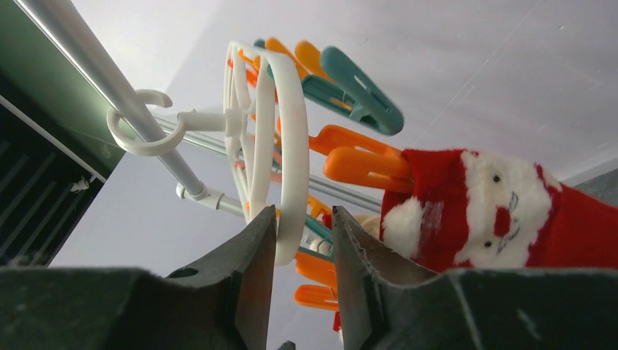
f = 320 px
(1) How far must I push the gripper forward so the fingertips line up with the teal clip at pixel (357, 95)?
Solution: Roughly 48 millimeters
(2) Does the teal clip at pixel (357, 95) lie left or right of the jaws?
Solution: Right
